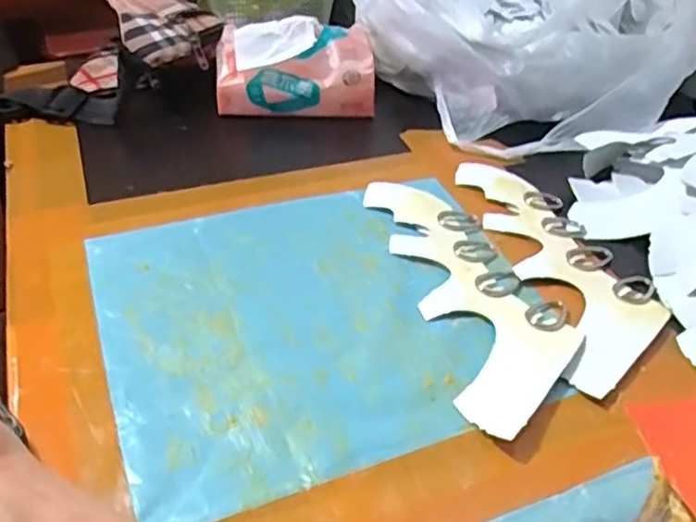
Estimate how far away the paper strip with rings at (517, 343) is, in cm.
41.0
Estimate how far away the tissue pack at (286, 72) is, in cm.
58.6
